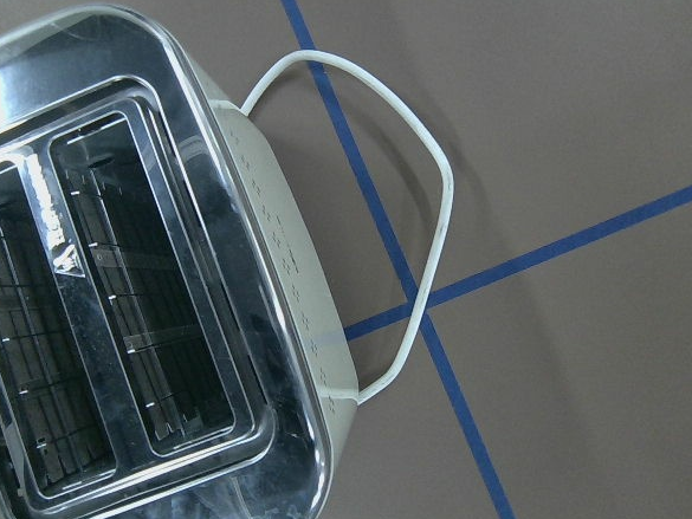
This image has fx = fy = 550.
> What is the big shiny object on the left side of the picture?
It is a two-slot toaster with a chrome top and a pale side.
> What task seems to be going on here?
No task is clearly under way; the camera just seems to be looking down at an appliance on a flat surface.
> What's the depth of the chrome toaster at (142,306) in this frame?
Maybe 268 millimeters.
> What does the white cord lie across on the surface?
Crossing blue lines
